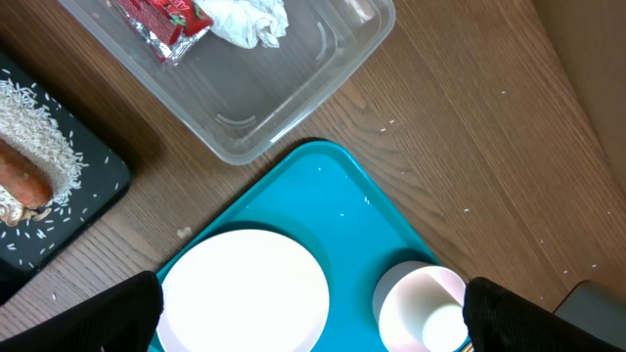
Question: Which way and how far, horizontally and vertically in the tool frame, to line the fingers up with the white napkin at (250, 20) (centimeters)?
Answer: 5.6 cm to the left, then 7.4 cm up

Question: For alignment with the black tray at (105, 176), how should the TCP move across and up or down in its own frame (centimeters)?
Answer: 19.8 cm to the left, then 5.8 cm down

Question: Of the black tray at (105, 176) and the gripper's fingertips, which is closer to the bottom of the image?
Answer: The gripper's fingertips

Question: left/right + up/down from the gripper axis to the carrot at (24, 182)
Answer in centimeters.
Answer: 25.5 cm to the left, then 5.3 cm down

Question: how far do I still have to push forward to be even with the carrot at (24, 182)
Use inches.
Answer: About 6.9 in

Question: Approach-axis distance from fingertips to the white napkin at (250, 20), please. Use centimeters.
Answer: About 23.9 cm

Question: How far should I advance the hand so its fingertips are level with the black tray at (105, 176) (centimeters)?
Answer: About 19.7 cm

